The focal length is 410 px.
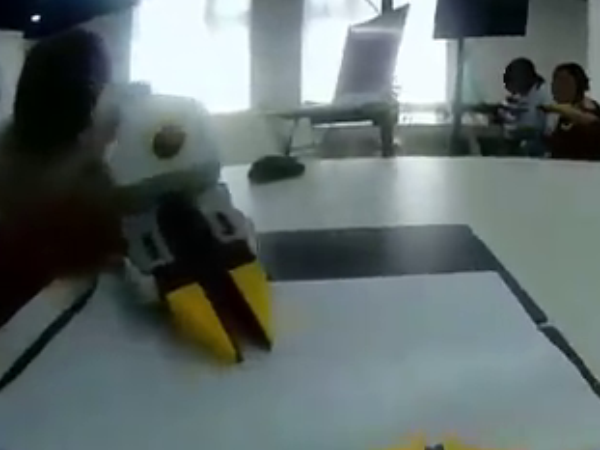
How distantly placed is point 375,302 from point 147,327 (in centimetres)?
14.1

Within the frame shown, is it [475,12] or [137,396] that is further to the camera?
[475,12]

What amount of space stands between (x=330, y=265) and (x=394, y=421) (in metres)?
0.166

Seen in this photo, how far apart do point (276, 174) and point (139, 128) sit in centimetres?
42.1

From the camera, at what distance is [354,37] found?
42.50 inches

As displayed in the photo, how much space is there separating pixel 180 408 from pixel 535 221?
1.180 ft

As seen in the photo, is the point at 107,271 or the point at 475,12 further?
the point at 475,12

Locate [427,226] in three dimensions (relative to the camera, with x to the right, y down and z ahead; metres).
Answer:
(0.117, 0.001, 0.363)

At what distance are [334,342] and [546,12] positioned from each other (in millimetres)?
5114

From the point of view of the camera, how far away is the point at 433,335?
0.192 metres

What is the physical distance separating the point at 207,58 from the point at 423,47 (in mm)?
2451

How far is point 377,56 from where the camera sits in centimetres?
92.8

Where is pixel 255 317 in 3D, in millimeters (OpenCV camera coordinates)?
(-24, 46, 202)

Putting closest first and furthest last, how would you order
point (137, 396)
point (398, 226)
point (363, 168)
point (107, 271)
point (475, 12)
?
point (137, 396) → point (107, 271) → point (398, 226) → point (363, 168) → point (475, 12)

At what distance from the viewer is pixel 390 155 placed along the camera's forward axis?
1087 millimetres

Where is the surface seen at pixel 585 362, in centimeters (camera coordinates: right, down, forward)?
(12.9, 6.5, 14.7)

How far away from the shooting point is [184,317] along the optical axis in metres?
0.200

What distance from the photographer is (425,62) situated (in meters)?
4.045

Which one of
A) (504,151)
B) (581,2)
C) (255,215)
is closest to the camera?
(255,215)

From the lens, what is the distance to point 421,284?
251 mm

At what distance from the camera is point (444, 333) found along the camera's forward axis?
0.631 ft

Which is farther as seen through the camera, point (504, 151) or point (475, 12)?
point (504, 151)

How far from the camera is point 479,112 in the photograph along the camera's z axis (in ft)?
6.580
